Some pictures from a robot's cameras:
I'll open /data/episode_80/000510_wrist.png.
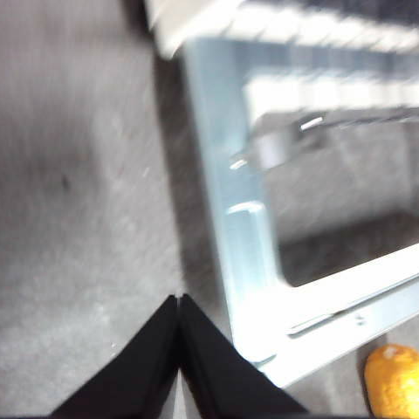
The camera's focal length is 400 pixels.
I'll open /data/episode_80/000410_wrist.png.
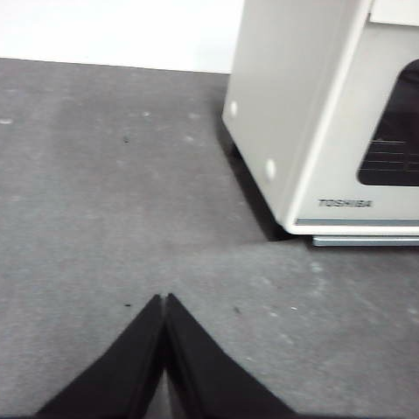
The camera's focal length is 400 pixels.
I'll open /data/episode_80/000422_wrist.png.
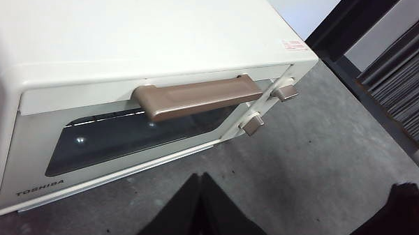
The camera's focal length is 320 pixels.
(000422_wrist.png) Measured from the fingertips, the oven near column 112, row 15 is 18 cm away.
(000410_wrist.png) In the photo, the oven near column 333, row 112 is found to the right of the gripper.
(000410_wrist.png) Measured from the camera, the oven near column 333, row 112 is 25 cm away.
